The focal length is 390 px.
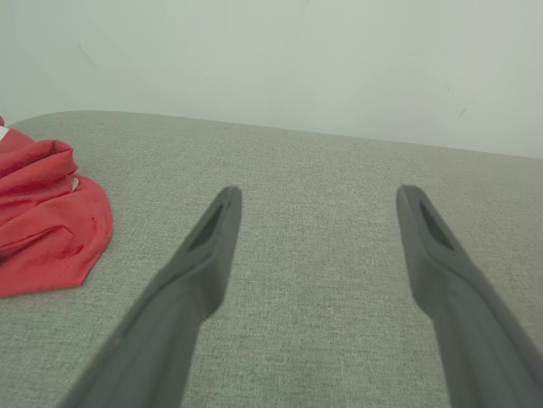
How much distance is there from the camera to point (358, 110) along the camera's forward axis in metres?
0.59

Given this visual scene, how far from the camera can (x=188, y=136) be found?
413 mm

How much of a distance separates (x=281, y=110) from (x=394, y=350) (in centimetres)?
44.9

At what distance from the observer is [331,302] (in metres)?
0.24

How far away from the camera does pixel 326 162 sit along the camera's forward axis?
37.3 centimetres

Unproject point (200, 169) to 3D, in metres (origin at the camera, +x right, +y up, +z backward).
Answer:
(-0.062, 0.031, -0.351)

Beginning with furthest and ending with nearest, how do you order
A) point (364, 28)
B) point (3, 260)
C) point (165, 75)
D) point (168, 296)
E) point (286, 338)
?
point (165, 75) → point (364, 28) → point (3, 260) → point (286, 338) → point (168, 296)

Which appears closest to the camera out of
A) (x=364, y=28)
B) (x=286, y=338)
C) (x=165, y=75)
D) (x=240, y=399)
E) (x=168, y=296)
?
(x=168, y=296)

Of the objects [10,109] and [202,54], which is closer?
[202,54]

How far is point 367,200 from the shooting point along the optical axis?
318 mm

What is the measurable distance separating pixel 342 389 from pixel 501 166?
32.6 centimetres

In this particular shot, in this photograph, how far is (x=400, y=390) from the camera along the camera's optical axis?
19.9cm

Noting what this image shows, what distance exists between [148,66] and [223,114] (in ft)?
0.42

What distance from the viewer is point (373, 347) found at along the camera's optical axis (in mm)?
215

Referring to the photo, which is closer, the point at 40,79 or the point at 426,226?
the point at 426,226

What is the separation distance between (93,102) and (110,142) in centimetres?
27.1

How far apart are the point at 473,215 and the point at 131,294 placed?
260 millimetres

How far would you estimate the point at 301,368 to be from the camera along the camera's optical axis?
0.680 feet

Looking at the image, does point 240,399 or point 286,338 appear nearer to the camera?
point 240,399

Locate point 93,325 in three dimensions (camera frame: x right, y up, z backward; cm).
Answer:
(-9.3, -6.4, -22.4)

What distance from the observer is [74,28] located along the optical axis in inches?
22.06

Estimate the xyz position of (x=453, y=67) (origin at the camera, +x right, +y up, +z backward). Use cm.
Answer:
(27.3, 20.2, -54.1)

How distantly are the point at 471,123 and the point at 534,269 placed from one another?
39.3cm
